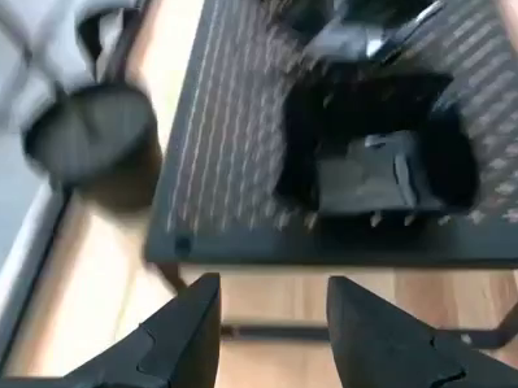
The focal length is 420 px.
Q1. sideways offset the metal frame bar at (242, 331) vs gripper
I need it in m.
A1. 0.012 m to the left

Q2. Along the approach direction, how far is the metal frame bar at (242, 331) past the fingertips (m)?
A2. 0.198 m

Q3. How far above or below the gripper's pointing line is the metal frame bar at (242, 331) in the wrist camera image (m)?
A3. 0.146 m down

